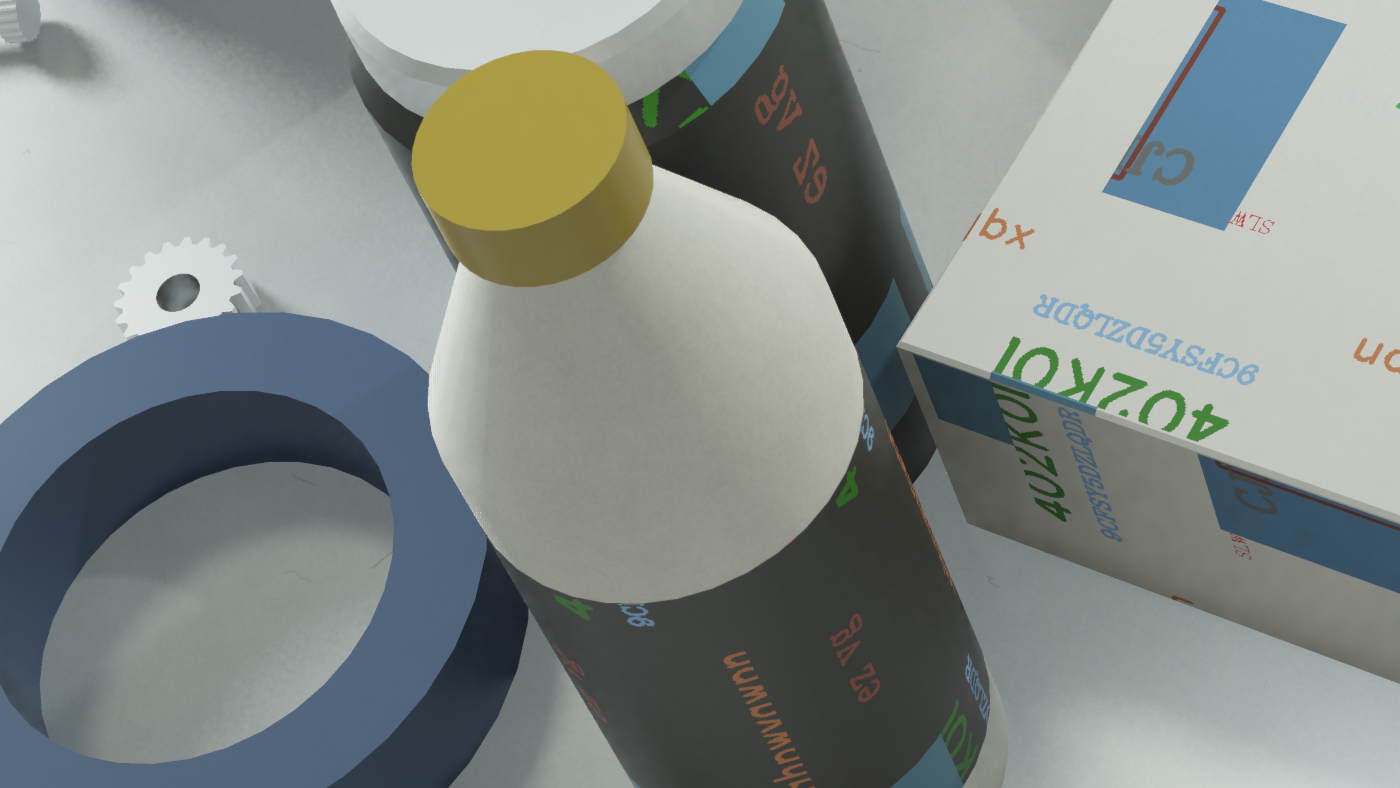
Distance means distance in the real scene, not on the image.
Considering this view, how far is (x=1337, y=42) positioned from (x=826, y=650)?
14.2cm

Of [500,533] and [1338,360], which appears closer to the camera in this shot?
[500,533]

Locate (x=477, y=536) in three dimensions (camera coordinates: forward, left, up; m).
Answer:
(0.678, 0.038, -0.024)

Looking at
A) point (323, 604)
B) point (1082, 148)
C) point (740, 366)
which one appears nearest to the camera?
point (740, 366)

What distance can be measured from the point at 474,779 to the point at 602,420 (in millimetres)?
154

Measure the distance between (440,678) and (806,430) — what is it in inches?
5.27

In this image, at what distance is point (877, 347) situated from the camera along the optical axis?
2.146 ft

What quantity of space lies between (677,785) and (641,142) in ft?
0.418

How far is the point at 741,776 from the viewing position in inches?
23.84

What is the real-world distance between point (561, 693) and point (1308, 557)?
5.44 inches

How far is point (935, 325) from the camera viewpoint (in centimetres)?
63.7

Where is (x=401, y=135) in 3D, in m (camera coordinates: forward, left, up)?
(0.601, 0.045, 0.039)

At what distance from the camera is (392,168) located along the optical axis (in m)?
0.763

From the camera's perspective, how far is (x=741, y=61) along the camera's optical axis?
0.591 meters

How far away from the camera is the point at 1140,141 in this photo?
64.6 cm

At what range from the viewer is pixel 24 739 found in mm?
680

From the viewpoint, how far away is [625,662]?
0.581 m

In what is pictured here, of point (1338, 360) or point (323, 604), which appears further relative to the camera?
point (323, 604)

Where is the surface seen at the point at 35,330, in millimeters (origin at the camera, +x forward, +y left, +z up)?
(764, 129, 12)

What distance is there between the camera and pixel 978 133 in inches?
28.70

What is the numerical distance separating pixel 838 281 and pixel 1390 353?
0.089m

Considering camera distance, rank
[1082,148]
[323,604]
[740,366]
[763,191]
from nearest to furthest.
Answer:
[740,366] < [763,191] < [1082,148] < [323,604]
